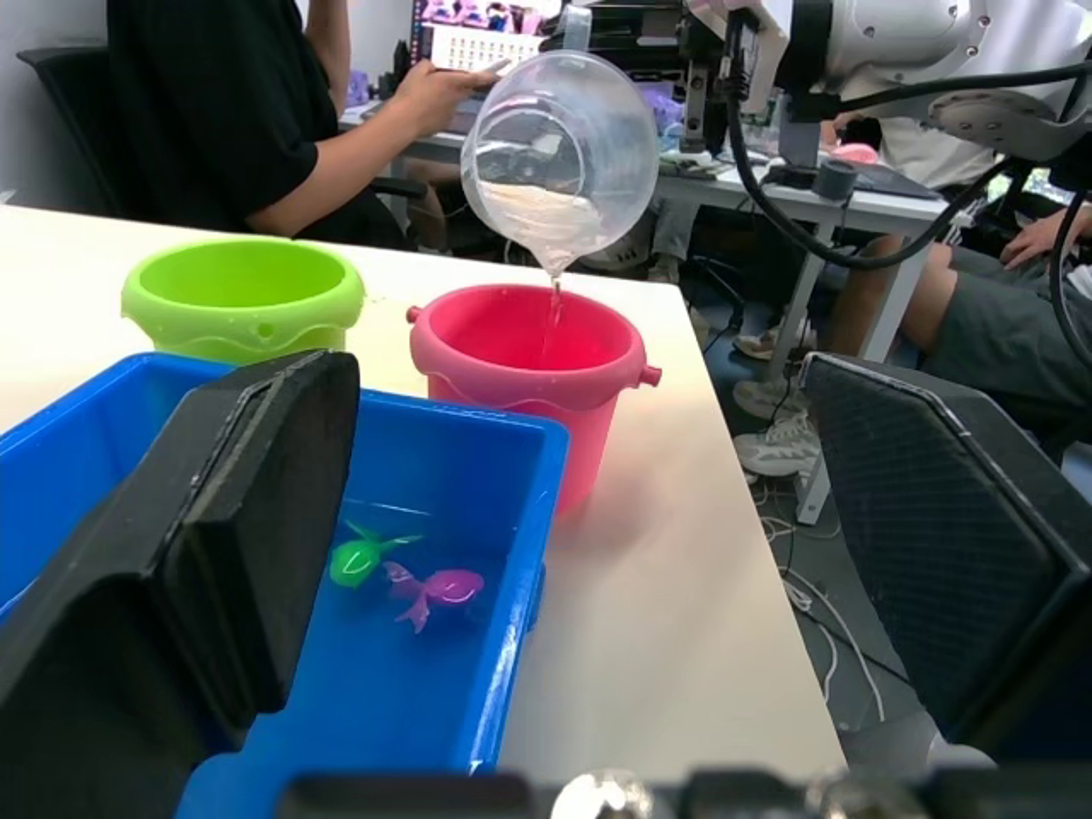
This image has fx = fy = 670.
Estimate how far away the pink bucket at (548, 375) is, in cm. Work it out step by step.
Real span ≈ 11.3 cm
Edges: (458, 290), (608, 432)
Span in pixels = √((608 - 458)² + (432 - 290)²) = 207 px
Depth = focal length × real span / span in pixels = 670 × 11.3 / 207 = 36.6 cm
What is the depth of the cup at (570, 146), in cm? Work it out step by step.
Real span ≈ 9.9 cm
Edges: (503, 234), (625, 76)
Span in pixels = √((625 - 503)² + (234 - 76)²) = 200 px
Depth = focal length × real span / span in pixels = 670 × 9.9 / 200 = 33.2 cm
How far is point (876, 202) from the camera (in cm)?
114.3
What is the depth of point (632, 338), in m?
0.34
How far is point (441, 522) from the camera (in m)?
0.30
